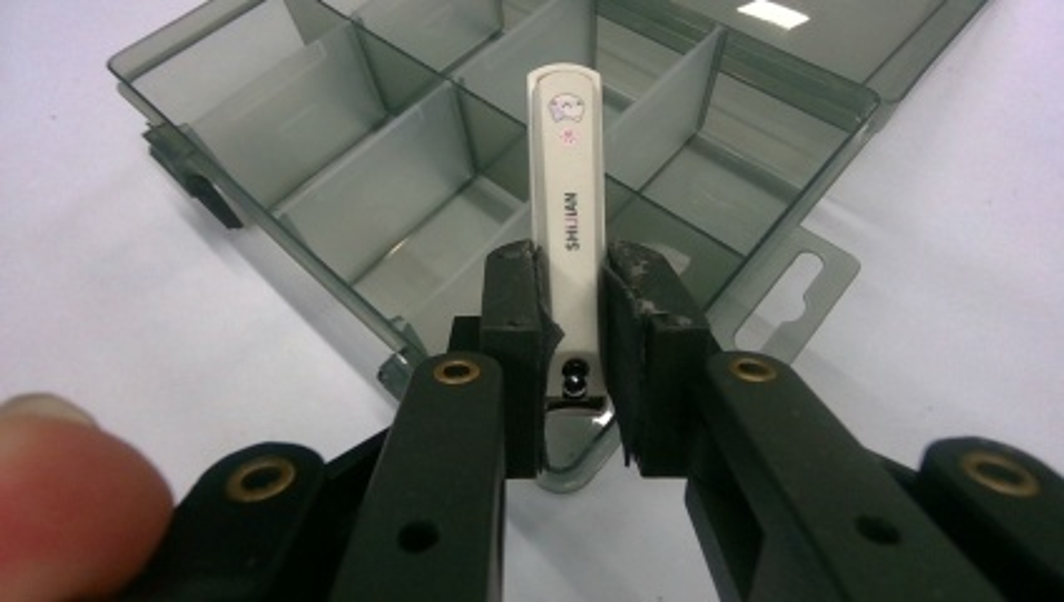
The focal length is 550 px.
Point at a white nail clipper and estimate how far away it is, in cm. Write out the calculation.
Position in the image: (563, 84)
Endpoints: (564, 66), (572, 407)
Size in pixels = sqrt((572 - 564)^2 + (407 - 66)^2) = 341 px
Actual size ≈ 6.2 cm
Depth = focal length * actual size / size in pixels = 550 * 6.2 / 341 = 10.0 cm
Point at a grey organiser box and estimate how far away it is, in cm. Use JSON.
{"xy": [329, 106], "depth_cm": 18.5}
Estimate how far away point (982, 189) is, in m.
0.174
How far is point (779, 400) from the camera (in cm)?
6.7
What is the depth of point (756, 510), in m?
0.059
